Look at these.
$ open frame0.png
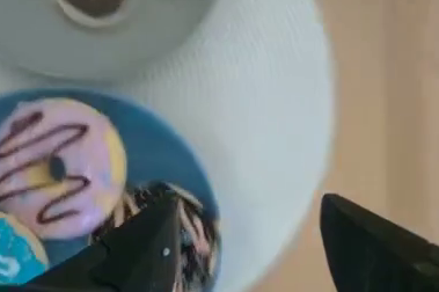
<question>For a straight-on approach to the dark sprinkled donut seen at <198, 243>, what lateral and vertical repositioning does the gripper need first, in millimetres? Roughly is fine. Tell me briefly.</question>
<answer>You'd go 18 millimetres to the left and 75 millimetres down.</answer>
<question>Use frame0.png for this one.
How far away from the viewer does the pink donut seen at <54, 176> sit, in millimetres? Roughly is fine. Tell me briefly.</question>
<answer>Roughly 211 millimetres from the viewpoint.</answer>
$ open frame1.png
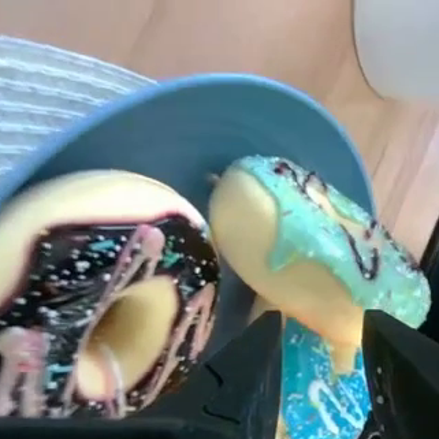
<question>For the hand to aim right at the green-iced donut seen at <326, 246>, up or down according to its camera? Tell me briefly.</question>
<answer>It has to go up to point at the green-iced donut seen at <326, 246>.</answer>
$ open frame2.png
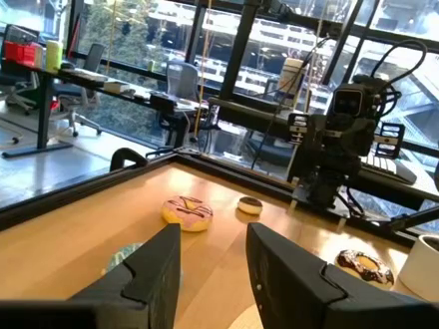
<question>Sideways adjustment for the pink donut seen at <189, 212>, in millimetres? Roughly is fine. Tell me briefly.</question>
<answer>Something like 7 millimetres to the left.</answer>
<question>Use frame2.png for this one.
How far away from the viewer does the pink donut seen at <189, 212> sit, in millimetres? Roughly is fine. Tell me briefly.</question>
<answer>Roughly 507 millimetres.</answer>
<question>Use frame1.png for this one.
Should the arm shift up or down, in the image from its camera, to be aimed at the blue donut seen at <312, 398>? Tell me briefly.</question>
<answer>Down in the wrist-cam view.</answer>
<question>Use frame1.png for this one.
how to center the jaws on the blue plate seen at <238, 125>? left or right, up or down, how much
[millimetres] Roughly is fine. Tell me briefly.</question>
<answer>Go 20 millimetres to the left and 45 millimetres up.</answer>
